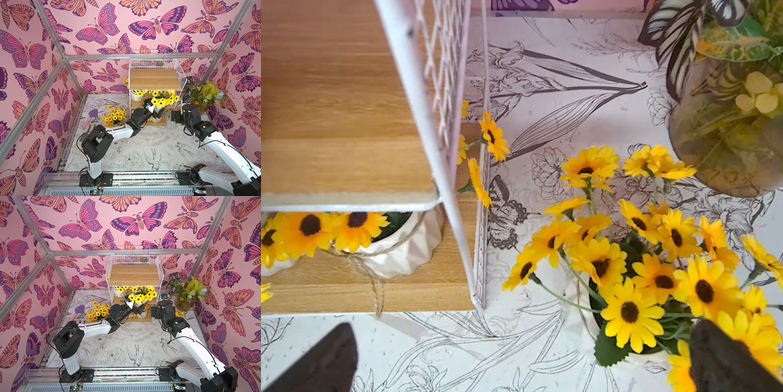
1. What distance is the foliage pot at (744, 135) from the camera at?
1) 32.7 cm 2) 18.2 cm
1
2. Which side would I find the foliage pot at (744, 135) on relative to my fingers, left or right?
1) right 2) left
1
